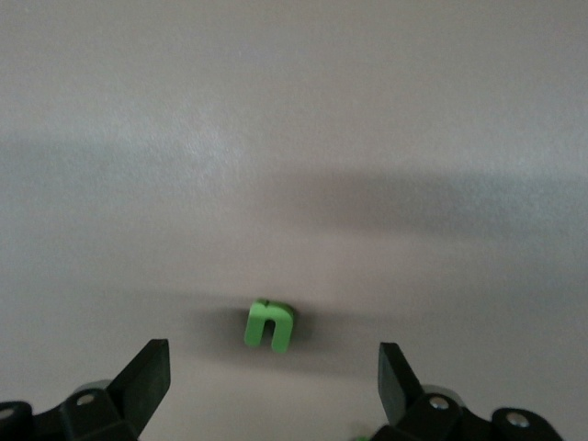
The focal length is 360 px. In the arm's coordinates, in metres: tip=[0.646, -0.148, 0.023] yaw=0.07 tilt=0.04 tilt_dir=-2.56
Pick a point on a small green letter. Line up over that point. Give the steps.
Small green letter: pixel (264, 310)
Spot straight below the gripper: (278, 339)
Offset right in the image ~ -0.008 m
Offset up in the image ~ 0.017 m
Image right, in the arm's axes = (cos(yaw), sin(yaw)) = (cos(0.07), sin(0.07)) = (0.998, 0.070)
Image up, in the arm's axes = (-sin(yaw), cos(yaw)) = (-0.070, 0.998)
Move = offset right * image right + offset up * image up = -0.008 * (0.998, 0.070) + 0.017 * (-0.070, 0.998) = (-0.009, 0.016) m
New position = tip + move = (0.646, -0.148) + (-0.009, 0.016) = (0.637, -0.132) m
Distance to move = sqrt((-0.009)**2 + 0.016**2) = 0.018 m
Lined up already (within 0.02 m)? 0.018 < 0.02, so yes
